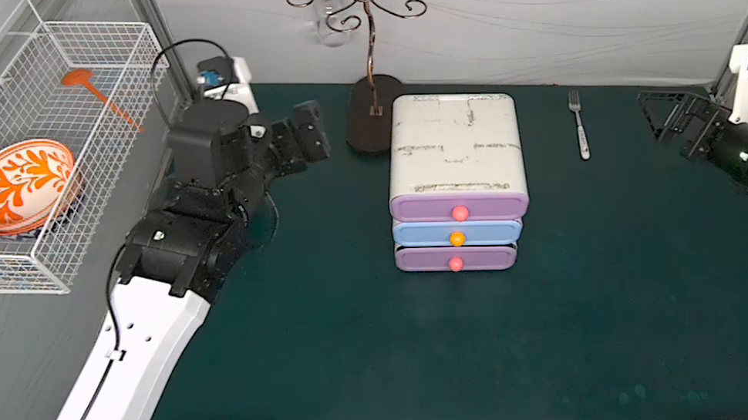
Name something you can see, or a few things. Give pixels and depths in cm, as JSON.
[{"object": "blue middle drawer", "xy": [405, 233], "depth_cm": 86.5}, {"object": "metal mug tree stand", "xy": [375, 105], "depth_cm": 115.0}, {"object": "white wire basket", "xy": [8, 176], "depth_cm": 64.3}, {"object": "orange spatula", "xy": [80, 77], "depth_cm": 80.3}, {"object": "white drawer cabinet", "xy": [458, 142], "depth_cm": 84.8}, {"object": "silver fork", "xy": [574, 97], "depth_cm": 121.4}]
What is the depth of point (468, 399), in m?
0.833
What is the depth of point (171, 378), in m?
0.458
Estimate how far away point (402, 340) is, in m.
0.898
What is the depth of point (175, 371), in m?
0.463
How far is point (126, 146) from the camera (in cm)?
71.3
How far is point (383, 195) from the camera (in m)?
0.806
